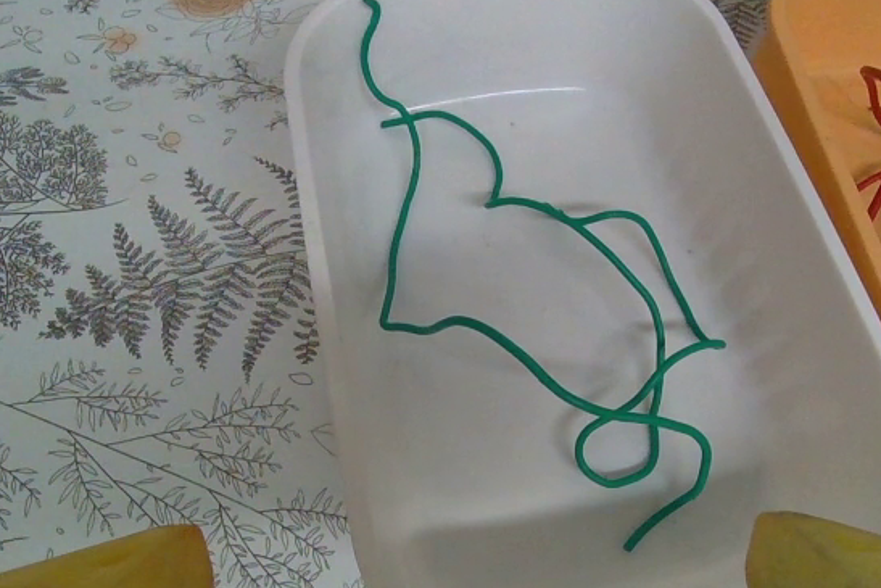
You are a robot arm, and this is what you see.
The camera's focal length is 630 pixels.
Operator: how far left-right is the white tray seen at column 751, row 256 relative to the hand
Give it in centimetres. Digits only. Count right as positive.
Robot: 10.3
Operator: What is the two-direction offset between the gripper axis and the orange tray seen at column 823, row 176, in centimetres? Digits only. Use signs: + is right and up.
Robot: [12.0, 2.4]
Operator: Tell me how much farther the gripper must advance to line up with the white tray seen at column 751, row 256. Give it in centimetres. Digits only.
Robot: 14.9
Operator: How far does the hand have to reach forward to get level with the orange tray seen at column 823, row 176, in centimetres? Digits only.
Robot: 14.4
